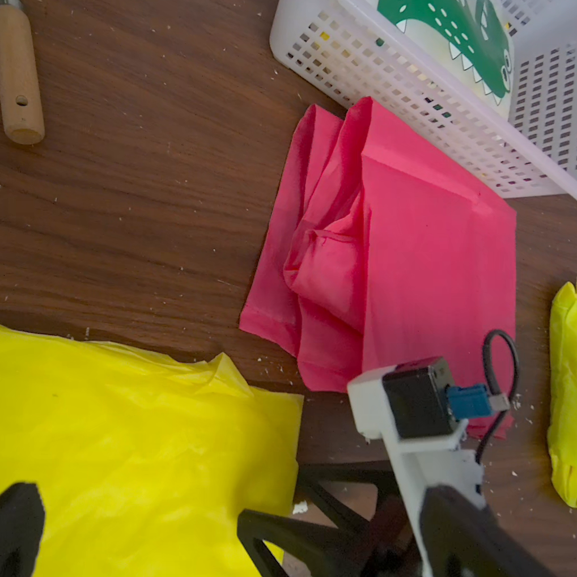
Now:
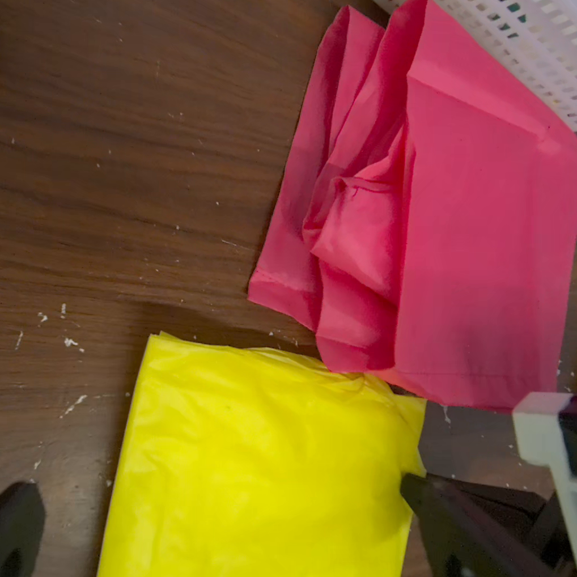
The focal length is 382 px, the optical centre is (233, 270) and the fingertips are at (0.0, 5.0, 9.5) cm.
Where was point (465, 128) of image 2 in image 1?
[411, 194]
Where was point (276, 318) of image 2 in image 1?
[263, 345]
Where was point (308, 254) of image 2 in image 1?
[289, 292]
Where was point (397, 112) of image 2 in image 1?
[356, 181]
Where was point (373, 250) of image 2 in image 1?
[340, 287]
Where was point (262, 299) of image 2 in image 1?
[251, 328]
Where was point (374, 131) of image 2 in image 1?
[339, 195]
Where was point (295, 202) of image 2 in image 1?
[277, 250]
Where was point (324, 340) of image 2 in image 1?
[304, 364]
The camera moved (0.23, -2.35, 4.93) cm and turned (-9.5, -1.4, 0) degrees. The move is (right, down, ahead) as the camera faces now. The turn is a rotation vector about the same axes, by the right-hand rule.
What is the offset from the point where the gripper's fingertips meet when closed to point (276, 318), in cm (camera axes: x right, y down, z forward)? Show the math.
Same point in image 1: (263, 345)
Lens distortion: small
With the camera's turn undone = (263, 345) rotated by (9.5, 1.4, 0) degrees = (272, 281)
Parallax in y = 281 - 318 = -37 px
Pixels from centre = 281 - 270 = 11 px
Depth = (focal length × move down - pixels from centre × move ahead) / parallax = (382 × (-2.35) - 11 × 4.93) / (-37) = (-897.7 - 54.23) / (-37) = -951.93 / (-37) = 25.7 cm
Right of the camera ≈ 2.9 cm
Down from the camera ≈ 3.0 cm
Offset = (right, down, depth) - fingertips = (2.9, 3.0, 25.7) - (0.0, 5.0, 9.5) = (2.9, -2.0, 16.2) cm
If I closed now, would that point be between the fingertips? no
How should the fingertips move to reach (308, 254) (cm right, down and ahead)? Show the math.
Same point in image 1: (289, 292)
Lens distortion: small
With the camera's turn undone = (289, 292) rotated by (9.5, 1.4, 0) degrees = (299, 228)
Parallax in y = 228 - 254 = -26 px
Pixels from centre = 228 - 270 = -42 px
Depth = (focal length × move down - pixels from centre × move ahead) / parallax = (382 × (-2.35) - (-42) × 4.93) / (-26) = (-897.7 - (-207.06)) / (-26) = -690.64 / (-26) = 26.6 cm
Right of the camera = (x - centre x) × depth / focal length = (308 - 233) × 26.6 / 382 = 5.2 cm
Down from the camera = (y - centre y) × depth / focal length = (254 - 270) × 26.6 / 382 = -1.1 cm
Offset = (right, down, depth) - fingertips = (5.2, -1.1, 26.6) - (0.0, 5.0, 9.5) = (5.2, -6.1, 17.1) cm
If I closed now, would that point be between the fingertips? no
